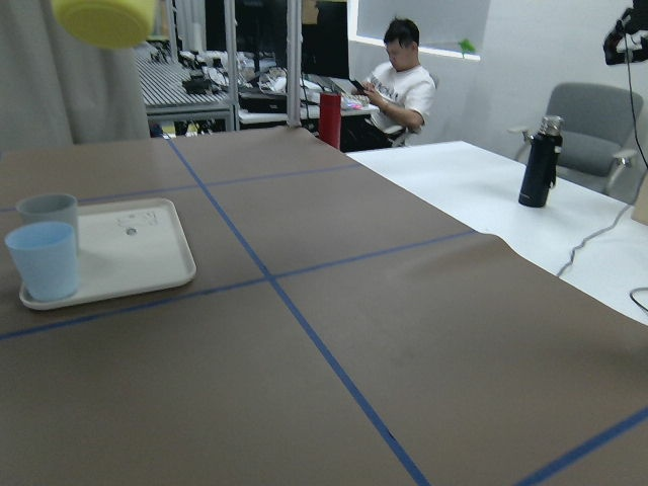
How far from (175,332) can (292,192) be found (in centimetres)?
48.0

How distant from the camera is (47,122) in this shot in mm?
1646

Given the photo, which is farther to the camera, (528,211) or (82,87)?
(82,87)

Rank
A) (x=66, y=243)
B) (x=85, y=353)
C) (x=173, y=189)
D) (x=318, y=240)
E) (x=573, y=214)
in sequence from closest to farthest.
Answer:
(x=85, y=353) → (x=66, y=243) → (x=318, y=240) → (x=173, y=189) → (x=573, y=214)

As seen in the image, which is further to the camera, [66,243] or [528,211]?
[528,211]

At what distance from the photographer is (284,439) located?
1.419ft

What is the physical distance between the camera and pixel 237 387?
48.8 centimetres

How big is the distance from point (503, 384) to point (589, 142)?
237.1 centimetres

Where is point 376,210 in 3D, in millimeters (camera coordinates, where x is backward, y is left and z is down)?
(-916, -100, -61)

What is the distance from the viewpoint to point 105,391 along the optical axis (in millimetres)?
476

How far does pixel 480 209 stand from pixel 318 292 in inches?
28.03

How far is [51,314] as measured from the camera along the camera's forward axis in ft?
1.925

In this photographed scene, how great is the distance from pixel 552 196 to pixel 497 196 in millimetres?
161

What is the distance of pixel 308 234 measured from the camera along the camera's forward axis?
814 millimetres

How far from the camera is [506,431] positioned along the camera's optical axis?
17.74 inches

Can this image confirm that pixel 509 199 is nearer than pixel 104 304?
No

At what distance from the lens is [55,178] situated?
1.002 m

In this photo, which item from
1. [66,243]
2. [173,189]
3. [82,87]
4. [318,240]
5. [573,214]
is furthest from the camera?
[82,87]

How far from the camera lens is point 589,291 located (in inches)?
34.78

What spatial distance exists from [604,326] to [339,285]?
35.2 cm

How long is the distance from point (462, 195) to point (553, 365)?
813 mm

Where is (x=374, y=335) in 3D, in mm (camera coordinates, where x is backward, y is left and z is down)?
(-574, -60, 116)

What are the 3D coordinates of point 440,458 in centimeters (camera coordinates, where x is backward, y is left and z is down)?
(-42.1, -10.4, 19.5)
